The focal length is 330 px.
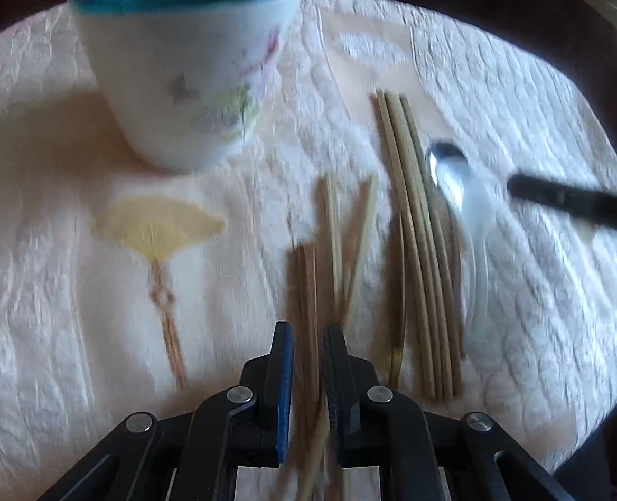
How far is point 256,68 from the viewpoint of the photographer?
136mm

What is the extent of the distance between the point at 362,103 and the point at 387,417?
0.748 feet

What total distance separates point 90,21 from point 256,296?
15.0 cm

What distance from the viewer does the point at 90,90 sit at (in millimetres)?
178

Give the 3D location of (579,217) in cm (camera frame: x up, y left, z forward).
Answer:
(2.0, -15.9, 14.1)

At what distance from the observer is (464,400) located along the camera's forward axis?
15.5cm

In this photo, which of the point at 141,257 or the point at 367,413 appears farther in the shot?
the point at 141,257

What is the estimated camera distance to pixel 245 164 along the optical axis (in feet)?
0.636

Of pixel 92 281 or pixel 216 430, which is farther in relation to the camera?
pixel 92 281

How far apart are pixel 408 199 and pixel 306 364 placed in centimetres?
12.6

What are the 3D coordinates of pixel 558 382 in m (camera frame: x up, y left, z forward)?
(-0.092, -0.178, 0.167)

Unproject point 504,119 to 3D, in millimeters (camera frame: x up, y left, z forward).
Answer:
(148, -219, 296)

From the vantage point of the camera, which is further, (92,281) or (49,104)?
(49,104)

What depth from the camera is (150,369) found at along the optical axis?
12.7 centimetres

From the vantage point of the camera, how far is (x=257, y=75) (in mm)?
143

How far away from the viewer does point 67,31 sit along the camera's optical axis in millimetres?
171

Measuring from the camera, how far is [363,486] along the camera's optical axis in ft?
0.403

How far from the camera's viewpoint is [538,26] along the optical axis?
0.621 metres

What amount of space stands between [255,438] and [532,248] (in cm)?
25.1

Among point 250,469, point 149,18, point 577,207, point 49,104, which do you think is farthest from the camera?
point 49,104

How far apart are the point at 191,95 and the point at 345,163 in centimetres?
11.0

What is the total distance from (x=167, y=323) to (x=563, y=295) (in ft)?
0.923

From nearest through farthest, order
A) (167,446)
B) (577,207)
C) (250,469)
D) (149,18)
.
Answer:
(167,446), (149,18), (250,469), (577,207)
